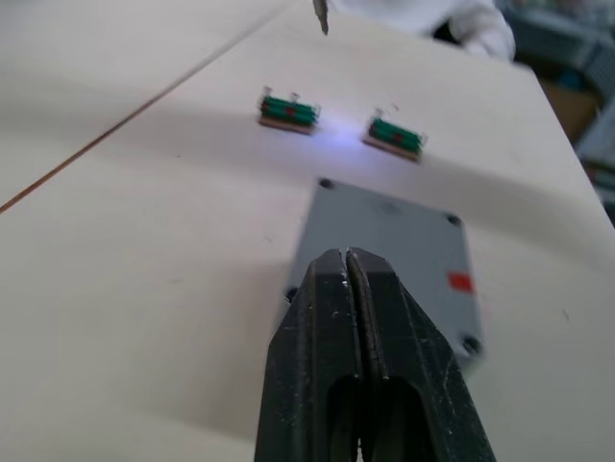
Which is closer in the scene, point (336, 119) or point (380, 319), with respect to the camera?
point (380, 319)

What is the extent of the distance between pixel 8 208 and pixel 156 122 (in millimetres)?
114

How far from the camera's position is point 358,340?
6.5 cm

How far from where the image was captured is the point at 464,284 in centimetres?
15.0

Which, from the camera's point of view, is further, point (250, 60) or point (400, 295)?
point (250, 60)

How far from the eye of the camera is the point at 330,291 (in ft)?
0.233

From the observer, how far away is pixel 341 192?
176mm

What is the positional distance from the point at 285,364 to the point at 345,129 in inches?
11.23

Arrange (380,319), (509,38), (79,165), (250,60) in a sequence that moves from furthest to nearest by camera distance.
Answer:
1. (509,38)
2. (250,60)
3. (79,165)
4. (380,319)

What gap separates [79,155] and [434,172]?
0.256 m

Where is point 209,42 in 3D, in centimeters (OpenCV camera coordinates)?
(-10.3, -19.5, 39.2)

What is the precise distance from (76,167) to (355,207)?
174mm

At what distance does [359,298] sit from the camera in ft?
0.236

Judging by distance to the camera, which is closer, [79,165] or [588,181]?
[79,165]

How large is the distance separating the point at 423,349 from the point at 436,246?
0.107 metres

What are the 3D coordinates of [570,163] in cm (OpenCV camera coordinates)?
(25.7, -6.5, 36.6)

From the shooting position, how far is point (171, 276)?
18.7 centimetres

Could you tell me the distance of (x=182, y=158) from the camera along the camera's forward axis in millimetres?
254

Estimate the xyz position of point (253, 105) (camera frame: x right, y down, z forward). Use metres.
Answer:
(-0.047, -0.105, 0.320)

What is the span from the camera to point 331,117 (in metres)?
0.332

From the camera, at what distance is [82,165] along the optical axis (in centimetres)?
23.1

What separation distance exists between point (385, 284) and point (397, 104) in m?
0.337

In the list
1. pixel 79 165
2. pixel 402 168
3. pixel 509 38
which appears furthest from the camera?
pixel 509 38
